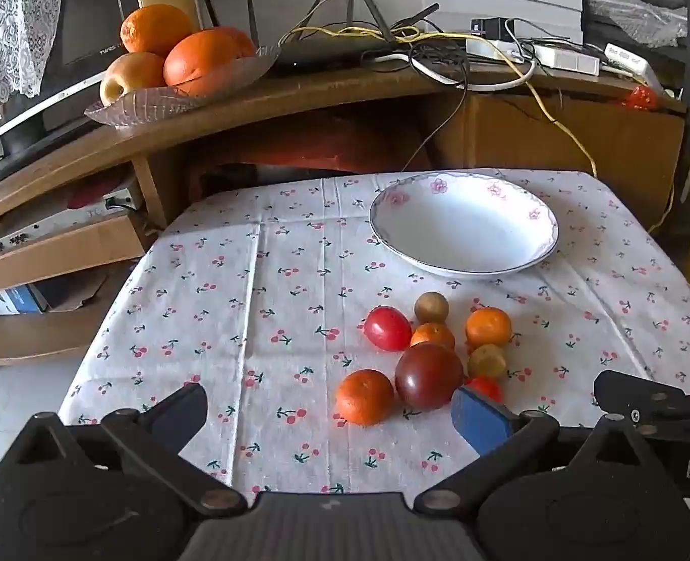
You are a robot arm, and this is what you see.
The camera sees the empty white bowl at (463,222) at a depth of 37 cm.
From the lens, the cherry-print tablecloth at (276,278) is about 34 cm away.
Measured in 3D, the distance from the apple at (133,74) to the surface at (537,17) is 78 cm.
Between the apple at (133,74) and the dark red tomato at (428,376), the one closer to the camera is the dark red tomato.
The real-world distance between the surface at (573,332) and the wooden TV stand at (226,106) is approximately 38 cm.
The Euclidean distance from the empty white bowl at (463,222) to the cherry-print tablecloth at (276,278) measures 20 cm.
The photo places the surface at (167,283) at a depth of 34 cm.
